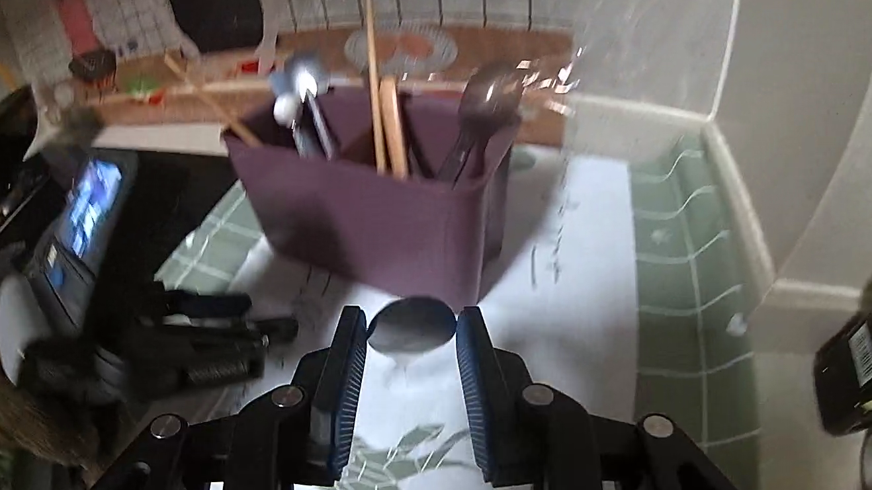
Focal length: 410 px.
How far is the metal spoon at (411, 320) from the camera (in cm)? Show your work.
Actual span: about 2.0 cm
Endpoints: (411, 297), (413, 354)
Span in pixels = sqrt((413 - 411)^2 + (354 - 297)^2) = 57 px
Distance = focal length * actual span / span in pixels = 410 * 2.0 / 57 = 14.4 cm
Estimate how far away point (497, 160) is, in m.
0.205
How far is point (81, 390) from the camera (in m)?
0.110
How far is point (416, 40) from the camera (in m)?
0.368
